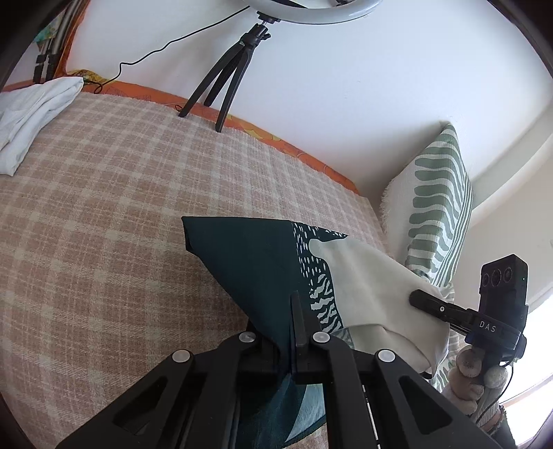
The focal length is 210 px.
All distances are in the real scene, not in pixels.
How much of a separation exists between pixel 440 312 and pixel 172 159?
1.167 feet

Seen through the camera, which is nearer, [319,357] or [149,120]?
[319,357]

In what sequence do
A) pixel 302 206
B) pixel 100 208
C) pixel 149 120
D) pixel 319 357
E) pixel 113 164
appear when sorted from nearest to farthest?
1. pixel 319 357
2. pixel 100 208
3. pixel 113 164
4. pixel 149 120
5. pixel 302 206

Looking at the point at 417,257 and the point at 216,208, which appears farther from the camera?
the point at 417,257

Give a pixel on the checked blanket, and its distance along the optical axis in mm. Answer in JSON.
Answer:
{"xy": [103, 207], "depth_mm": 148}

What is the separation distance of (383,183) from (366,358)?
0.738 m

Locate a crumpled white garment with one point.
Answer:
[31, 114]

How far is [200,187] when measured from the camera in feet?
0.770

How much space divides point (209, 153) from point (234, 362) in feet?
0.924

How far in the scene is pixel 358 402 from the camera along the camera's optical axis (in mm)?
44

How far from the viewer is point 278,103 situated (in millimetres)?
384

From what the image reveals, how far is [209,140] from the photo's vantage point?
0.957ft

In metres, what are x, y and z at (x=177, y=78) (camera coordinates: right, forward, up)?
(-0.188, 0.280, 0.301)

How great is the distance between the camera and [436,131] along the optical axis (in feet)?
1.542

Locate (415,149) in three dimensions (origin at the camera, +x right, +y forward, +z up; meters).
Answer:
(0.443, 0.538, 0.289)

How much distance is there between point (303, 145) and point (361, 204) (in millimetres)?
218

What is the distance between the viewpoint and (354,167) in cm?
59.0

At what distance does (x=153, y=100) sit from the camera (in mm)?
270

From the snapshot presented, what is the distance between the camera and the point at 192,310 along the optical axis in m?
0.160
